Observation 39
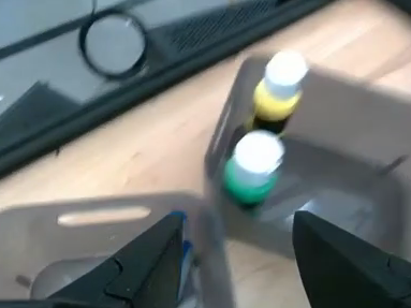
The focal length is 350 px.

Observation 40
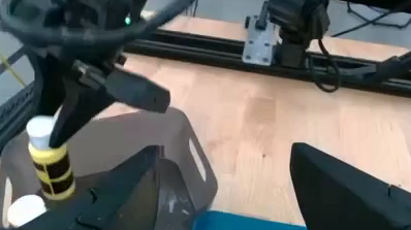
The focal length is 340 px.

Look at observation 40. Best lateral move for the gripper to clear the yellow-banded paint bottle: right.
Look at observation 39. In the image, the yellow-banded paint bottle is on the right.
